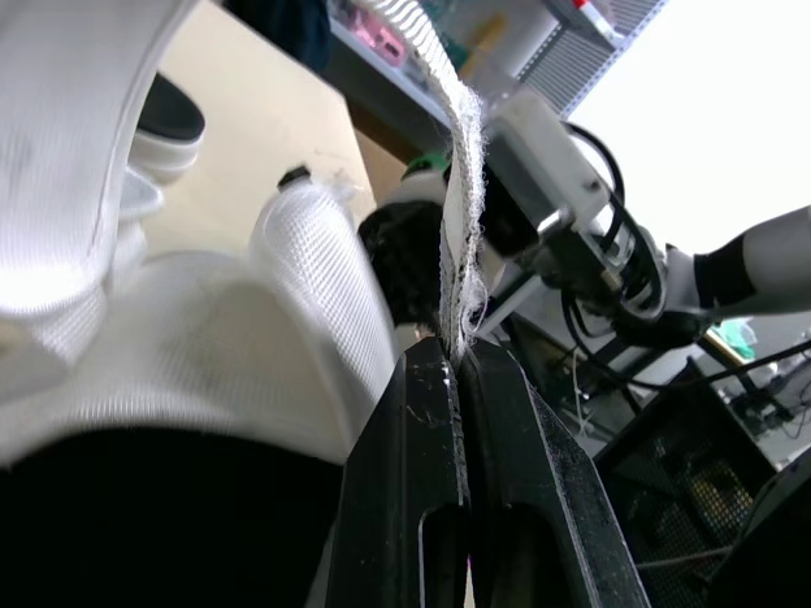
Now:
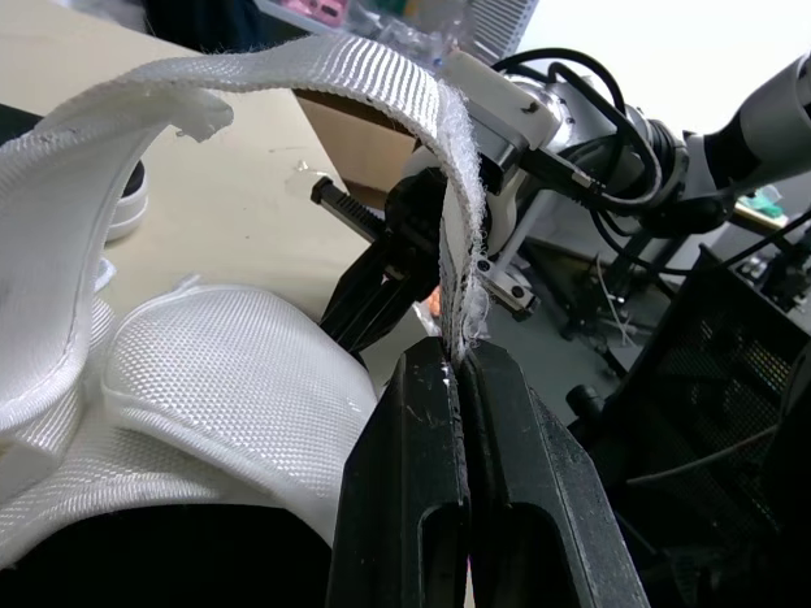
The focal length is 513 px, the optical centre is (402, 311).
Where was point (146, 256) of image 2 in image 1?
[183, 206]
